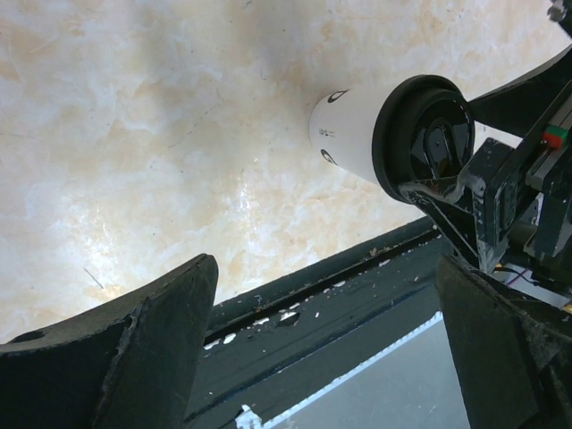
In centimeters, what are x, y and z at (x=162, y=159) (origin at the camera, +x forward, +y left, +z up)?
(28.7, 8.8, 3.9)

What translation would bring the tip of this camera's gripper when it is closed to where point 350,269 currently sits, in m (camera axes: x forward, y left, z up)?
(0.264, -0.055, -0.040)

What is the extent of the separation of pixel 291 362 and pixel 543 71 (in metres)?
0.332

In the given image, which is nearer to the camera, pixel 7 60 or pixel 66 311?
pixel 7 60

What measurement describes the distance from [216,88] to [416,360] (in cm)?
42.7

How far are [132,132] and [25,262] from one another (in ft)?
0.349

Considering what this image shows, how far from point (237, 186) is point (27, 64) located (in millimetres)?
152

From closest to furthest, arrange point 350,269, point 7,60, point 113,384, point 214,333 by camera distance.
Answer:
point 113,384
point 7,60
point 214,333
point 350,269

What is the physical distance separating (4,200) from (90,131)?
64 mm

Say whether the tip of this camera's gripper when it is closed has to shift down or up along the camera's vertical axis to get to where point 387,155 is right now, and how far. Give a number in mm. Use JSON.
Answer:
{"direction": "up", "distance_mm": 58}

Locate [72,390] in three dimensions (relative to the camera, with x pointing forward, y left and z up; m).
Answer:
(0.070, 0.036, -0.030)

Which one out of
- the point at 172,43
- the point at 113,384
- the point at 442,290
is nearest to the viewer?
the point at 113,384

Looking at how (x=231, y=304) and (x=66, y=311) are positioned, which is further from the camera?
(x=231, y=304)

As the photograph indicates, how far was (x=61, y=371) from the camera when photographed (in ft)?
0.220

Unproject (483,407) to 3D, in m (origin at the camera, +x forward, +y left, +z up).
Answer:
(0.100, -0.054, -0.053)

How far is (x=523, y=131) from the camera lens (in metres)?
0.234

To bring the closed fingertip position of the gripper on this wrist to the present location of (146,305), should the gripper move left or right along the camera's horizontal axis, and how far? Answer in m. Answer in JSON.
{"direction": "left", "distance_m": 0.050}

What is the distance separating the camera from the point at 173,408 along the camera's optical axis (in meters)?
0.113

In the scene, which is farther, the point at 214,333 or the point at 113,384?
the point at 214,333

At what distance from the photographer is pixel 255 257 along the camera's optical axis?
0.347 meters

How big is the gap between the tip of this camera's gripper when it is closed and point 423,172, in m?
0.133

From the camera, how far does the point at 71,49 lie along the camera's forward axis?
245mm

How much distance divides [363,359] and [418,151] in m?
0.296

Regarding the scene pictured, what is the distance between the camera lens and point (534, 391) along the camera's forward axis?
0.074 m

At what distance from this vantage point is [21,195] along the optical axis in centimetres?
25.1

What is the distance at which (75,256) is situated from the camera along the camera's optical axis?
27.5 cm

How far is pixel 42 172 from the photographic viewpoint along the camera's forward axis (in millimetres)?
254
